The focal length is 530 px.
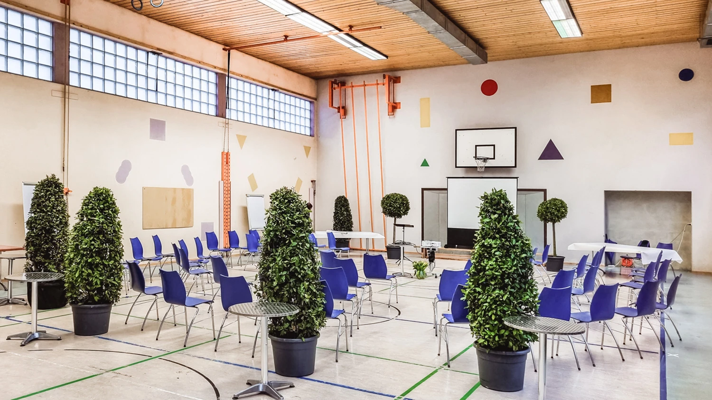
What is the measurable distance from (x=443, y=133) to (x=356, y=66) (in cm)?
319

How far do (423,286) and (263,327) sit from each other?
607cm

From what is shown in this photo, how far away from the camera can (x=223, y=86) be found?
13461mm

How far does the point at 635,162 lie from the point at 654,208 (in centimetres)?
134

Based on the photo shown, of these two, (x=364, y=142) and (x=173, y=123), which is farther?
(x=364, y=142)

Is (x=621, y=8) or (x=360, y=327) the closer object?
(x=360, y=327)

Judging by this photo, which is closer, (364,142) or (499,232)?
(499,232)

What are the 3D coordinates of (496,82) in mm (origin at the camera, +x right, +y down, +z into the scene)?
(3847, -3211, 14359)

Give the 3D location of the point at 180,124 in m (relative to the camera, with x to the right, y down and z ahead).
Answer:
(-4.08, -1.75, 12.21)

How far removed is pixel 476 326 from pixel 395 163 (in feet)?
38.4

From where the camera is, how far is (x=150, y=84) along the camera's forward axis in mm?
11586

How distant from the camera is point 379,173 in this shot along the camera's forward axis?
1589cm

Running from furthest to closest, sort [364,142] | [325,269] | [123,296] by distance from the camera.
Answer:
[364,142]
[123,296]
[325,269]

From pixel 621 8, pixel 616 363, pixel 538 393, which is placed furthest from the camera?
pixel 621 8

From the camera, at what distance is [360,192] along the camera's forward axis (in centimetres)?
1622

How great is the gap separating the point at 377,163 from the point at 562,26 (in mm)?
6773

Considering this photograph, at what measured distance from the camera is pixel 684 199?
12.8m

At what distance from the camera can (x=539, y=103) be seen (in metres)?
13.9

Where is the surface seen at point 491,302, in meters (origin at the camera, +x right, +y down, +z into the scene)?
(1.06, 0.80, 4.08)

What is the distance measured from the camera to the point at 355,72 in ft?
52.6

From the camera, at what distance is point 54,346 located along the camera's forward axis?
17.5ft

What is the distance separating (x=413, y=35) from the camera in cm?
1220

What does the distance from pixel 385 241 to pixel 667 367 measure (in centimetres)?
1109
